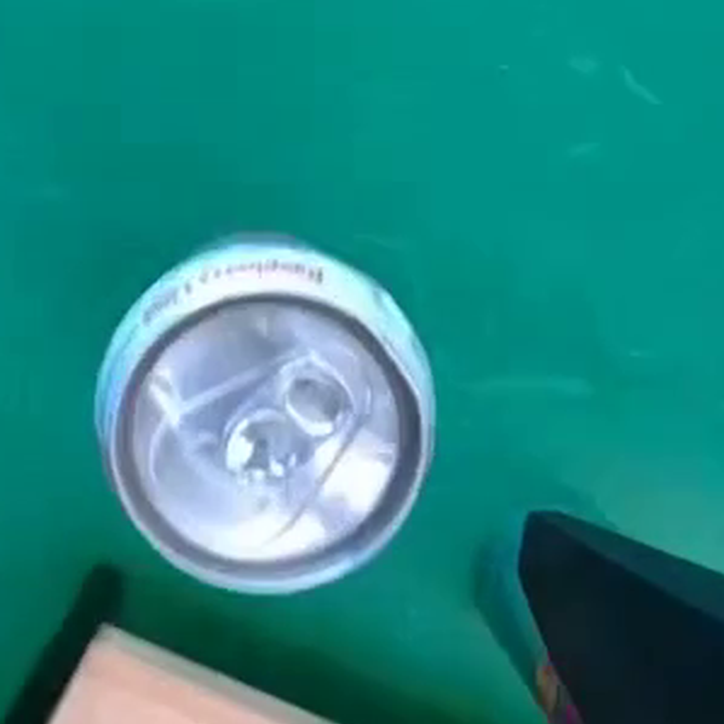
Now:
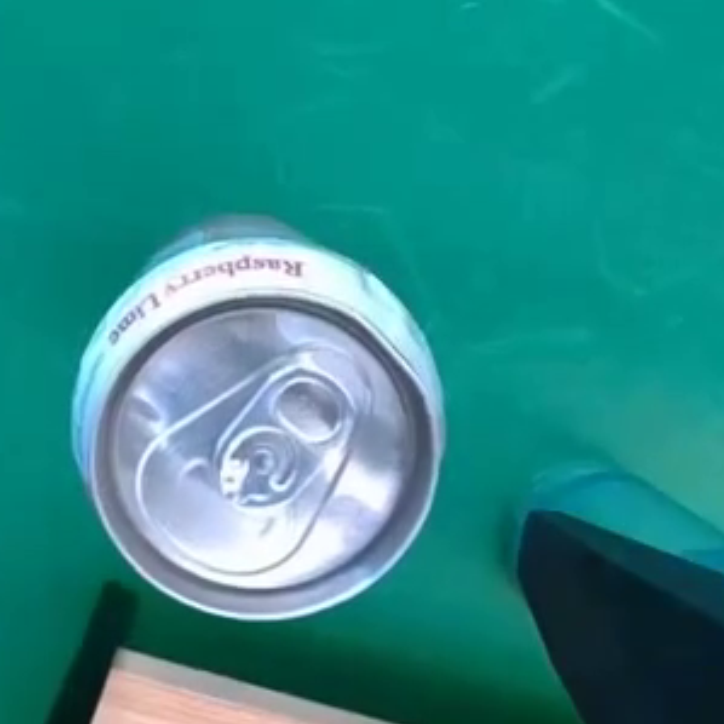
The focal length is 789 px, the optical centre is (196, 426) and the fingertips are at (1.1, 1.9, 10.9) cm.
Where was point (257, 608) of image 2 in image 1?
[244, 580]
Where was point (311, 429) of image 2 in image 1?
[313, 421]
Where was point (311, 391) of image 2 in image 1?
[316, 385]
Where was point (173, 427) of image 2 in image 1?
[187, 405]
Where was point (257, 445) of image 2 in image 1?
[263, 429]
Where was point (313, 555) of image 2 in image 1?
[301, 537]
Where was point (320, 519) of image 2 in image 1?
[311, 504]
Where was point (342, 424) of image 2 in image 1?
[341, 420]
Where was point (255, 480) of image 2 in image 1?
[257, 460]
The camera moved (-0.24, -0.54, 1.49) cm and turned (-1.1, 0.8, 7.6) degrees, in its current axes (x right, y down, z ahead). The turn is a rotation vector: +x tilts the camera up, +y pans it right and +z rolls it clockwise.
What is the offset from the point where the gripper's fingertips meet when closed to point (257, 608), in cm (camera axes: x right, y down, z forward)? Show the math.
Match in image 1: (244, 580)
Lens distortion: small
Corrected for the turn = (244, 580) rotated by (1.1, -0.8, -7.6) degrees = (252, 557)
Parallax in y = 557 - 608 = -51 px
Pixels from centre = 557 - 426 = 131 px
Depth = (focal length × move down - pixels from centre × move ahead) / parallax = (789 × (-0.54) - 131 × 1.49) / (-51) = (-426.06 - 195.19) / (-51) = -621.25 / (-51) = 12.2 cm
Right of the camera = (x - centre x) × depth / focal length = (257 - 196) × 12.2 / 789 = 0.9 cm
Down from the camera = (y - centre y) × depth / focal length = (608 - 426) × 12.2 / 789 = 2.8 cm
Offset = (right, down, depth) - fingertips = (0.9, 2.8, 12.2) - (1.1, 1.9, 10.9) = (-0.2, 0.9, 1.3) cm
If I closed now, would that point be between the fingertips? maybe
